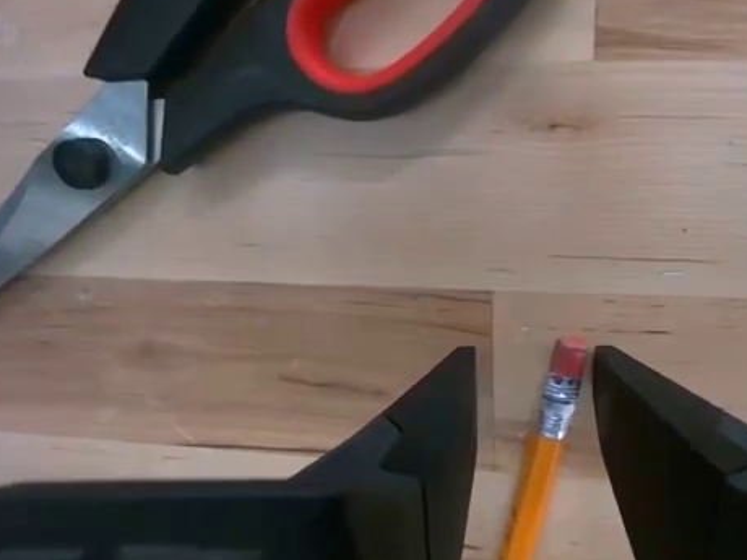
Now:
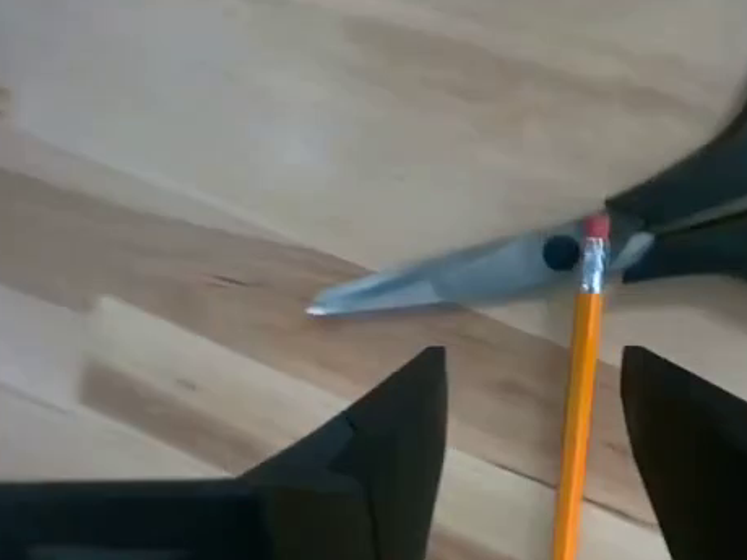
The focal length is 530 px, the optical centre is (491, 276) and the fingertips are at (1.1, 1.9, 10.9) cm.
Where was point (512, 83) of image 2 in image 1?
out of view
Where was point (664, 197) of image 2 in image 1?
[133, 36]
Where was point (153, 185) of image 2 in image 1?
out of view
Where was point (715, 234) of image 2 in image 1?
[226, 63]
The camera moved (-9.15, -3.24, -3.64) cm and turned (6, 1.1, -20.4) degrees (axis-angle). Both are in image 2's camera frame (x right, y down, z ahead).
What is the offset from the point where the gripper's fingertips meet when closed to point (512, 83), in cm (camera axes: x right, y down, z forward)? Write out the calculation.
In image 1: out of view, so can't triangulate
Depth ~ 14.5 cm
Right of the camera = (x - centre x) * depth / focal length = (512 - 491) * 14.5 / 530 = 0.6 cm
Down from the camera = (y - centre y) * depth / focal length = (83 - 276) * 14.5 / 530 = -5.3 cm
From the fingertips = (right, down, depth) - fingertips = (0.6, -5.3, 14.5) - (1.1, 1.9, 10.9) = (-0.5, -7.2, 3.6) cm
Would closing now pinch that exact spot? no
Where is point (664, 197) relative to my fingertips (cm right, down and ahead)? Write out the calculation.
In image 1: (133, 36)
Lens distortion: small
Without the rotation = (133, 36) rotated by (-6, -1.1, 20.4) degrees = (230, -8)
Parallax in x = 230 - 664 = -434 px
Pixels from centre = 230 - 491 = -261 px
Depth = (focal length * move right - pixels from centre * move ahead) / parallax = (530 * (-9.15) - (-261) * (-3.64)) / (-434) = (-4849.5 - 950.04) / (-434) = -5799.54 / (-434) = 13.4 cm
Right of the camera = (x - centre x) * depth / focal length = (664 - 491) * 13.4 / 530 = 4.4 cm
Down from the camera = (y - centre y) * depth / focal length = (197 - 276) * 13.4 / 530 = -2.0 cm
From the fingertips = (right, down, depth) - fingertips = (4.4, -2.0, 13.4) - (1.1, 1.9, 10.9) = (3.3, -3.9, 2.5) cm
Would closing now pinch that exact spot? no
